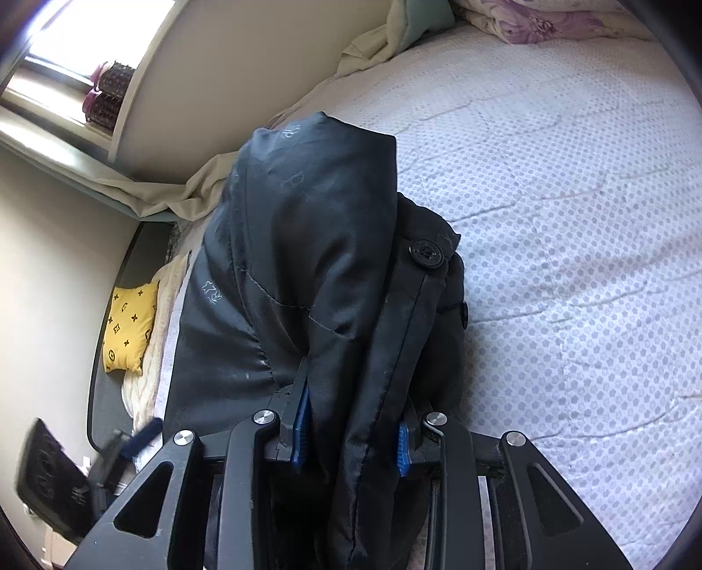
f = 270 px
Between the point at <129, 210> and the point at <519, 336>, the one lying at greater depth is the point at <129, 210>.
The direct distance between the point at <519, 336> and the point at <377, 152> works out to 12.1 cm.
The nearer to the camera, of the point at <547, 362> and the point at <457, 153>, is the point at <547, 362>.
